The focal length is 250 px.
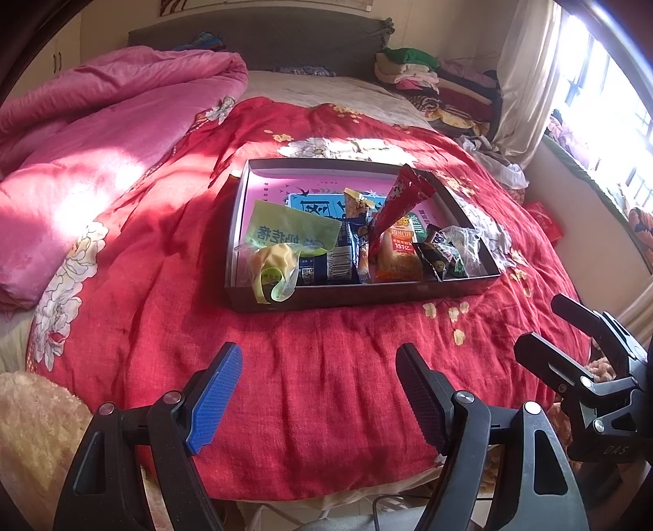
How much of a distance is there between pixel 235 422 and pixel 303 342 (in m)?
0.09

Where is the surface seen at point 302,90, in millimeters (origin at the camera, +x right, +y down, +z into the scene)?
(-84, -821, 867)

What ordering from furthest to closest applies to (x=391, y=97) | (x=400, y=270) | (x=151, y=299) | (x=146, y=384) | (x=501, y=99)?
(x=501, y=99) > (x=391, y=97) > (x=400, y=270) > (x=151, y=299) > (x=146, y=384)

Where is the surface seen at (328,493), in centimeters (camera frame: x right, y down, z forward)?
(0.6, 18.4, 16.0)

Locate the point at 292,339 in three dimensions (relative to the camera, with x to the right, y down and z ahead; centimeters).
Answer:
(-2.5, 5.1, 21.1)

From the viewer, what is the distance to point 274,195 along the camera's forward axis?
322 millimetres

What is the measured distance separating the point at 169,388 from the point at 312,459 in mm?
127

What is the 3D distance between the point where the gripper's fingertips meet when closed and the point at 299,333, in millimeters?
88

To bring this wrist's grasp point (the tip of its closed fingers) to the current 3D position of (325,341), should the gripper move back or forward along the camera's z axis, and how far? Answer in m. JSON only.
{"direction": "forward", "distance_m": 0.082}

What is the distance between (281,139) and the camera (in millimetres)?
437

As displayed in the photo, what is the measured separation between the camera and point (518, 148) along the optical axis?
3.803ft

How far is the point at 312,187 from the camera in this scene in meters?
0.34

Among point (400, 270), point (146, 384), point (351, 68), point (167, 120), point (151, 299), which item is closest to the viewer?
point (146, 384)

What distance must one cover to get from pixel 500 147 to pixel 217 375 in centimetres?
200.2

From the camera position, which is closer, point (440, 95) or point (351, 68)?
point (440, 95)

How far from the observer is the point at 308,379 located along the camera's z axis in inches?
7.57

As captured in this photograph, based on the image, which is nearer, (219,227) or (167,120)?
(219,227)

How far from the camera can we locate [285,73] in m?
1.25

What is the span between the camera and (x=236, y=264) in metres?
0.23

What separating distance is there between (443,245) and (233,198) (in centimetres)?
25.7

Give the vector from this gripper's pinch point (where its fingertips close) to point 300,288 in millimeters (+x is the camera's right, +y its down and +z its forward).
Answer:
(-17, -27, 76)

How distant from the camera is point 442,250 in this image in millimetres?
229

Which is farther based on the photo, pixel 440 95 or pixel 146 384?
pixel 440 95

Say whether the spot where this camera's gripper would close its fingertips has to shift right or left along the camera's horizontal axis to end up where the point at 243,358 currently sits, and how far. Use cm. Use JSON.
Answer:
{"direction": "left", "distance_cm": 6.3}

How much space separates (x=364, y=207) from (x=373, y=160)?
0.23 metres

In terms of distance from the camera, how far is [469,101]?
48.24 inches

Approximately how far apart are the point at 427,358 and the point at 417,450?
0.09 m
